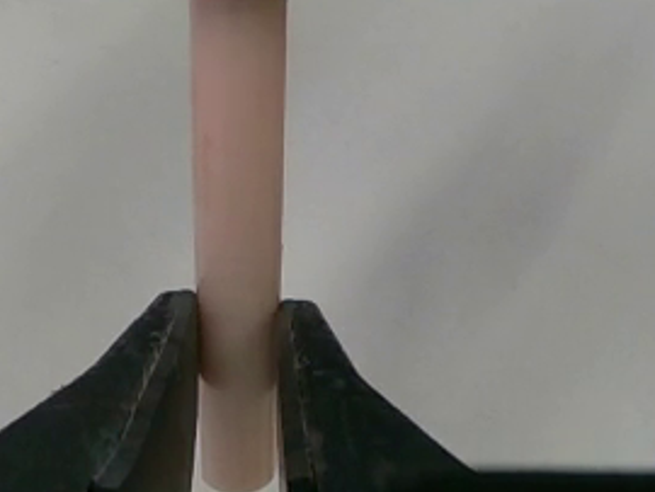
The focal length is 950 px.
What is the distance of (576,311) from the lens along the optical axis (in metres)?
0.442

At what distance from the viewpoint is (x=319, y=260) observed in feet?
1.395

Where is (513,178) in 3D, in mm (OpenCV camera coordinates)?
(90, -34, 469)

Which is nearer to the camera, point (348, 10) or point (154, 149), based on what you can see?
point (154, 149)

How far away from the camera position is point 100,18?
46.1 cm

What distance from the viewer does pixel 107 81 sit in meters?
0.446

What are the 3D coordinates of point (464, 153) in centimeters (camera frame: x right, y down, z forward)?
(6.7, -4.6, 47.0)

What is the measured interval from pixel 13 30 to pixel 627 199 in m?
0.313

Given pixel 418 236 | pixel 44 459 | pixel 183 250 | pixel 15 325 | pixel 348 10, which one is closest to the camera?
pixel 44 459

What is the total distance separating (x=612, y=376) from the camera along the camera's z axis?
431 mm

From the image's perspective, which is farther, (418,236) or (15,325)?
(418,236)

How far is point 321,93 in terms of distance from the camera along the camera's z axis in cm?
46.8

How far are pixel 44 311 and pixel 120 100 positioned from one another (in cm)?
11.2

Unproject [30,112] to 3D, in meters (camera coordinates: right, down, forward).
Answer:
(-0.137, -0.062, 0.429)

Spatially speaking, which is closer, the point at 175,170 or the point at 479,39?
the point at 175,170

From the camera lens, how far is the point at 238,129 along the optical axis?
132mm

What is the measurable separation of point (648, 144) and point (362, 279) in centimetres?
18.0

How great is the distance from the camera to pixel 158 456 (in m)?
0.098

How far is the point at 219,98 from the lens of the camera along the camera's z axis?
0.428 ft

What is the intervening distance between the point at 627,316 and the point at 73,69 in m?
0.284

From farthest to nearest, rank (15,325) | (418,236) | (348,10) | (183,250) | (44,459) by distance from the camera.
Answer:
(348,10) → (418,236) → (183,250) → (15,325) → (44,459)

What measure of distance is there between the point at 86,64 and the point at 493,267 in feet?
0.707
